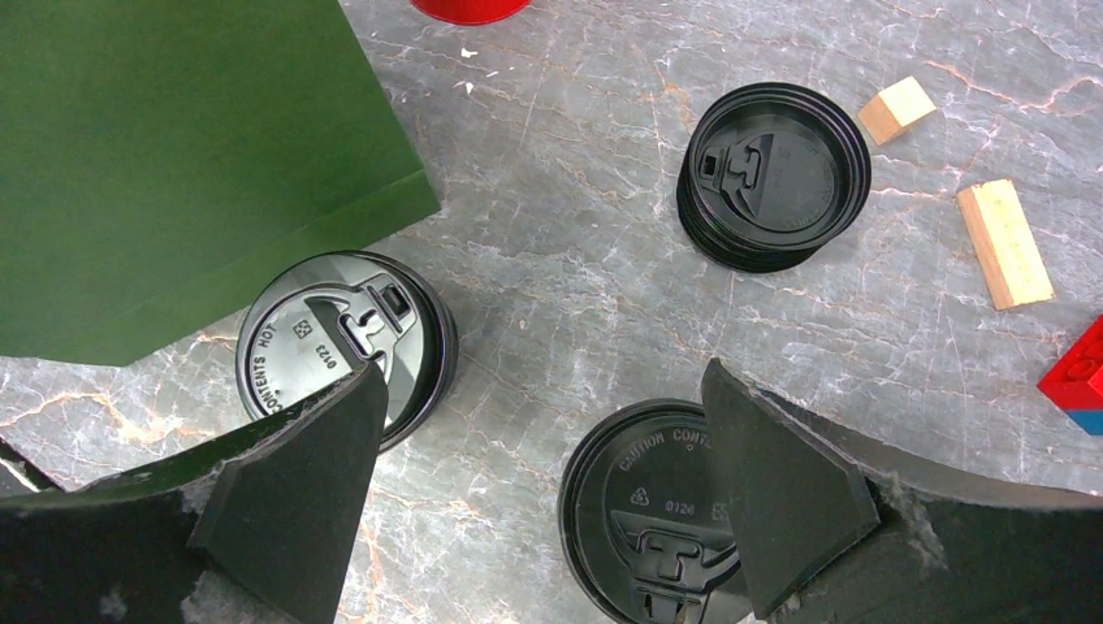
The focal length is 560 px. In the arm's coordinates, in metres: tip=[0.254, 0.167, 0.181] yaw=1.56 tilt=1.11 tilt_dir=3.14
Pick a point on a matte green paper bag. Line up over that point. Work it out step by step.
Matte green paper bag: at (208, 159)
Spot straight below the gripper: (547, 410)
Error right in the picture ≈ -0.117 m
Error up in the picture ≈ 0.078 m
Picture right, in the arm's axes = (cos(yaw), sin(yaw)) = (cos(1.56), sin(1.56)) = (0.011, 1.000)
Picture up, in the arm's axes = (-sin(yaw), cos(yaw)) = (-1.000, 0.011)
Move = error right × picture right + error up × picture up = -0.117 × (0.011, 1.000) + 0.078 × (-1.000, 0.011) = (-0.079, -0.116) m
New position = tip + move = (0.254, 0.167) + (-0.079, -0.116) = (0.175, 0.051) m
Length of the move = √((-0.079)² + (-0.116)²) = 0.140 m
Lined up before the move (within 0.02 m)? 0.140 ≥ 0.02, so no
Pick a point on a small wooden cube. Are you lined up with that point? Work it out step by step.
Small wooden cube: at (902, 104)
Spot straight below the gripper: (547, 410)
Error right in the picture ≈ 0.209 m
Error up in the picture ≈ 0.177 m
Picture right, in the arm's axes = (cos(yaw), sin(yaw)) = (cos(1.56), sin(1.56)) = (0.011, 1.000)
Picture up, in the arm's axes = (-sin(yaw), cos(yaw)) = (-1.000, 0.011)
Move = error right × picture right + error up × picture up = 0.209 × (0.011, 1.000) + 0.177 × (-1.000, 0.011) = (-0.175, 0.211) m
New position = tip + move = (0.254, 0.167) + (-0.175, 0.211) = (0.079, 0.378) m
Length of the move = √((-0.175)² + 0.211²) = 0.274 m
Lined up (within 0.02 m)? 0.274 ≥ 0.02, so no
